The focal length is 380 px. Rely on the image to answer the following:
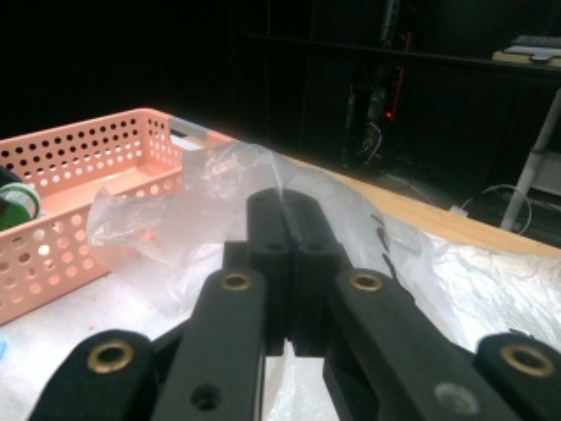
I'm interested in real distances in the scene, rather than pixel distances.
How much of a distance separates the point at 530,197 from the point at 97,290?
67.78 inches

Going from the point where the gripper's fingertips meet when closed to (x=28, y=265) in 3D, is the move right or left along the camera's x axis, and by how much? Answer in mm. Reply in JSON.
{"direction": "left", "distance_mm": 195}

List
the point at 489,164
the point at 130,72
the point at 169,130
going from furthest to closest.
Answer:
the point at 489,164, the point at 130,72, the point at 169,130

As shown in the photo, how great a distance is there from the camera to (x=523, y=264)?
1.204ft

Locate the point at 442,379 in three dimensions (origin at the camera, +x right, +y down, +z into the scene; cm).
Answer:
(2.1, 2.2, 5.1)

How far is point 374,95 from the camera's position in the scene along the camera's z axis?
1.932m

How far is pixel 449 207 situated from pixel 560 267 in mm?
1487

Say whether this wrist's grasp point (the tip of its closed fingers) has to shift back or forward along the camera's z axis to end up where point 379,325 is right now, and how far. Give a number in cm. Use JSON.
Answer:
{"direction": "back", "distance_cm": 5.1}

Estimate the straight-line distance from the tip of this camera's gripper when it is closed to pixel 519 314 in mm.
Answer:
292

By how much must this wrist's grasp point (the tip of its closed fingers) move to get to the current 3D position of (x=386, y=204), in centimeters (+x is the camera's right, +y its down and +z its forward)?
(13.7, -1.4, 39.6)

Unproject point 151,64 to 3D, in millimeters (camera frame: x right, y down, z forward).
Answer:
(-440, -499, 1263)

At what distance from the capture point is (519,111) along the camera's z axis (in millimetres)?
1513

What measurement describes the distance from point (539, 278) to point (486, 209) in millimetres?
1484

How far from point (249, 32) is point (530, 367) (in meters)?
1.561

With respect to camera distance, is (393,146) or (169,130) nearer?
(169,130)

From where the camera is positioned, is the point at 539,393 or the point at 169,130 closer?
the point at 539,393

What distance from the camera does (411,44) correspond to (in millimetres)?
1917

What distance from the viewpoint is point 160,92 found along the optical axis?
133.0 centimetres

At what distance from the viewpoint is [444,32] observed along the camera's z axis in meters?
1.805

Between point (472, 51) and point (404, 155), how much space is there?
1.802ft

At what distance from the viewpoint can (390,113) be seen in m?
2.029

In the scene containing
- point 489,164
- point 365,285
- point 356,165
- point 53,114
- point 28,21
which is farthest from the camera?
point 356,165

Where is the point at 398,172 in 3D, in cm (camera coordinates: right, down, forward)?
(60.7, -19.5, 203.3)

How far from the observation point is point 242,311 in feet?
0.207

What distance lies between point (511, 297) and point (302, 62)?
1279 millimetres

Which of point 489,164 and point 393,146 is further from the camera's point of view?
point 393,146

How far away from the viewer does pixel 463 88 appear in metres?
1.696
